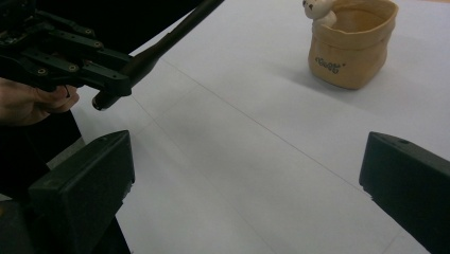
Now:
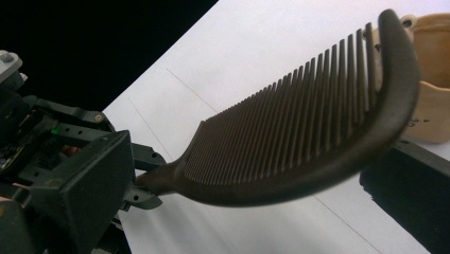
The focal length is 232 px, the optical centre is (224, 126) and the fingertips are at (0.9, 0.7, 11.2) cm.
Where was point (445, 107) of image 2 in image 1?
[352, 49]
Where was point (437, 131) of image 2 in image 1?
[352, 75]
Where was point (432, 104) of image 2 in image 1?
[344, 46]
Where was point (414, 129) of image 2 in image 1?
[337, 76]
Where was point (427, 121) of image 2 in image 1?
[344, 65]
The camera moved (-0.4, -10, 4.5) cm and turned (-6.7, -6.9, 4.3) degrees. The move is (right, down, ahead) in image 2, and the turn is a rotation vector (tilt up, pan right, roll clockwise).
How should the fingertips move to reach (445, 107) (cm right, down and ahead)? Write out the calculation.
Match in image 1: (352, 49)
Lens distortion: small
Corrected for the turn = (352, 49) rotated by (6.7, 6.9, -4.3) degrees = (391, -2)
Parallax in y = -2 - 107 = -109 px
Pixels from centre = -2 - 126 = -128 px
Depth = (focal length × move down - pixels from centre × move ahead) / parallax = (232 × (-10) - (-128) × 4.5) / (-109) = (-2320 - (-576)) / (-109) = -1744 / (-109) = 16.0 cm
Right of the camera ≈ 15.4 cm
Down from the camera ≈ -1.3 cm
From the fingertips = (right, down, depth) - fingertips = (15.4, -1.3, 16.0) - (0.9, 0.7, 11.2) = (14.5, -2.0, 4.8) cm
Is that point where the fingertips would close? no
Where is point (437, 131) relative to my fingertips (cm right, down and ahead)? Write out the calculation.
Match in image 1: (352, 75)
Lens distortion: small
Corrected for the turn = (352, 75) rotated by (6.7, 6.9, -4.3) degrees = (391, 28)
Parallax in y = 28 - 131 = -103 px
Pixels from centre = 28 - 126 = -98 px
Depth = (focal length × move down - pixels from centre × move ahead) / parallax = (232 × (-10) - (-98) × 4.5) / (-103) = (-2320 - (-441)) / (-103) = -1879 / (-103) = 18.2 cm
Right of the camera ≈ 16.9 cm
Down from the camera ≈ 0.4 cm
From the fingertips = (right, down, depth) - fingertips = (16.9, 0.4, 18.2) - (0.9, 0.7, 11.2) = (16.0, -0.3, 7.0) cm
Is that point where the fingertips would close? no
